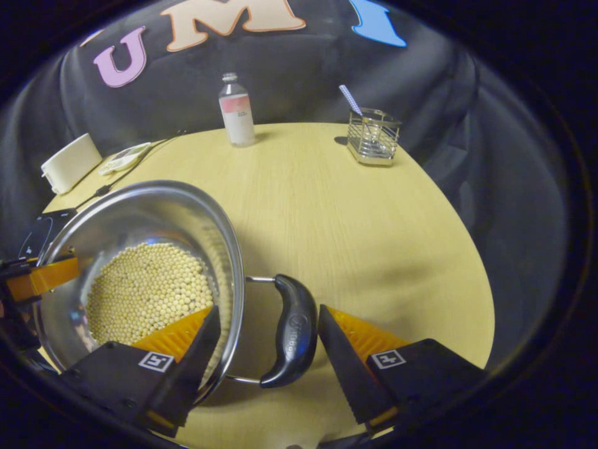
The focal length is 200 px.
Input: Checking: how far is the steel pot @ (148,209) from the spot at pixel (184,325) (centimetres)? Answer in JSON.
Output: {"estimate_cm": 15.8}
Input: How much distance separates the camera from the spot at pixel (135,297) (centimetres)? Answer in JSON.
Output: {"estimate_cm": 15.1}
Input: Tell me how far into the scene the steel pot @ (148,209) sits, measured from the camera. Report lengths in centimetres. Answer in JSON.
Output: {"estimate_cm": 17.8}
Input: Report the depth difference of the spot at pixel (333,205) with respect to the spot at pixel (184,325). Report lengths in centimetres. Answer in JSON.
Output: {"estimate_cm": 17.2}
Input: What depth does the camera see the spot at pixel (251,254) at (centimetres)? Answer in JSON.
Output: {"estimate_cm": 21.0}
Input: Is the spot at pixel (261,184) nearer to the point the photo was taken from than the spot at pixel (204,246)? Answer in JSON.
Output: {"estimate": false}
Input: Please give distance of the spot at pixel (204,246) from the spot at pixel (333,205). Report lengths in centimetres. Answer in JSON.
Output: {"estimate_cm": 17.4}
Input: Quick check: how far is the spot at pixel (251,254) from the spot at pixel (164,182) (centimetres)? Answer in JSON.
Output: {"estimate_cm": 13.0}
